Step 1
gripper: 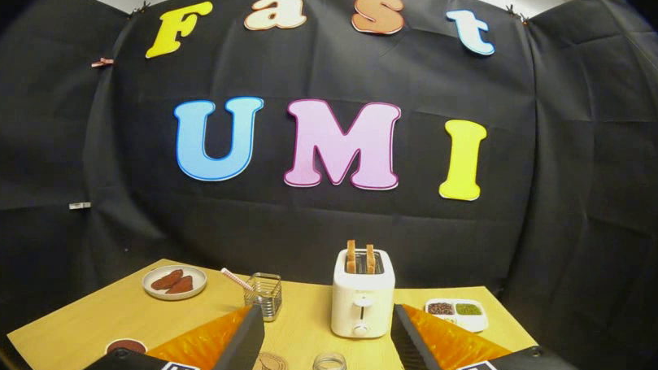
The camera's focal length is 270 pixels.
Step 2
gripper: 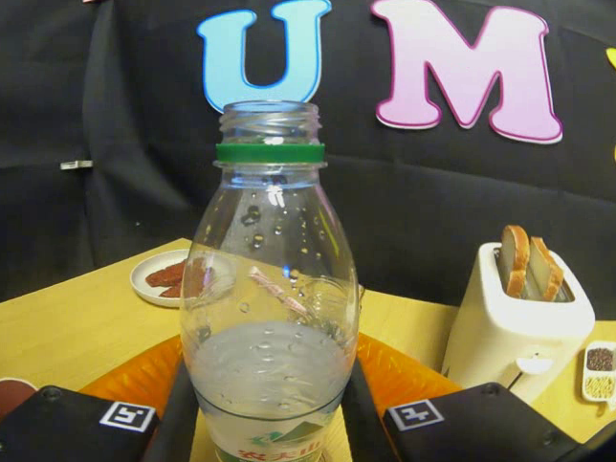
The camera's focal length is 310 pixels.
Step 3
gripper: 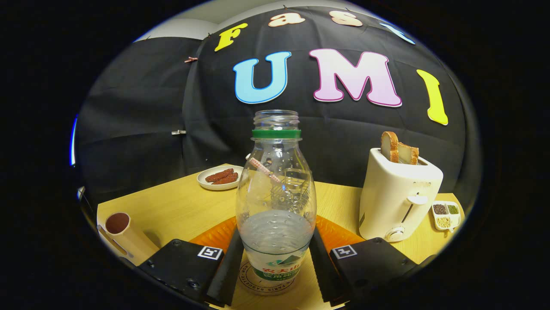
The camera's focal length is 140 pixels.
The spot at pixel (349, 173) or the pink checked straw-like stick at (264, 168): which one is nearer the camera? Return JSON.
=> {"result": "pink checked straw-like stick at (264, 168)"}
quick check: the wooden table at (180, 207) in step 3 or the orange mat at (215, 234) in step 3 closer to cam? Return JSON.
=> {"result": "orange mat"}
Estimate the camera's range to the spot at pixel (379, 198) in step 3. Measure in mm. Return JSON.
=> {"result_mm": 154}
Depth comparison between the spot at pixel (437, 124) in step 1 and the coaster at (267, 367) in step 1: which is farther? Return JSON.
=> {"result": "spot at pixel (437, 124) in step 1"}
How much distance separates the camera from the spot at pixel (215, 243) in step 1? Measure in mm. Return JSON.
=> {"result_mm": 822}
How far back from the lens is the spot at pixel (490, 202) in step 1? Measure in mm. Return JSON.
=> {"result_mm": 772}
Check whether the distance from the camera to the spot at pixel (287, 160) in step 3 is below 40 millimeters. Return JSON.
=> {"result": false}
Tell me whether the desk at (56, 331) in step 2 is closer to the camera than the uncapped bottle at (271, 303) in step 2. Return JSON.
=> {"result": false}
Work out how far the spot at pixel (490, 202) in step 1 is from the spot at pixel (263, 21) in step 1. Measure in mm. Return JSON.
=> {"result_mm": 1063}
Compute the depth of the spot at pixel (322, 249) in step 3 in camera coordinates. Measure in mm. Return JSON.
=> {"result_mm": 76}
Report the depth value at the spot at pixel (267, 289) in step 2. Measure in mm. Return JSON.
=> {"result_mm": 86}
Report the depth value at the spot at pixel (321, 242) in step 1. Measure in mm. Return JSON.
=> {"result_mm": 793}
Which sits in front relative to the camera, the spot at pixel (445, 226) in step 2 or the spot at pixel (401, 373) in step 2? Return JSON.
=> {"result": "spot at pixel (401, 373) in step 2"}
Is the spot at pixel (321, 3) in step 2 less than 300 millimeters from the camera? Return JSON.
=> {"result": false}
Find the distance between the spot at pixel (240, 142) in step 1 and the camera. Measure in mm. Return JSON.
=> {"result_mm": 785}
